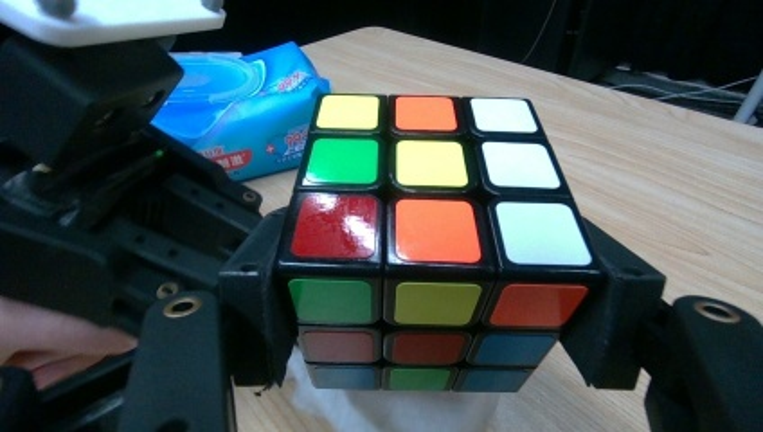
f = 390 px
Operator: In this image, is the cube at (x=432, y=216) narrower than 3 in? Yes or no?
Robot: yes
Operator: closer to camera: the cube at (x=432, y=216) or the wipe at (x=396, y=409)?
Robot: Going with the cube.
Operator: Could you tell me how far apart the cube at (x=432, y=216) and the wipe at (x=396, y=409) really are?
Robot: About 9.2 cm, straight-line.
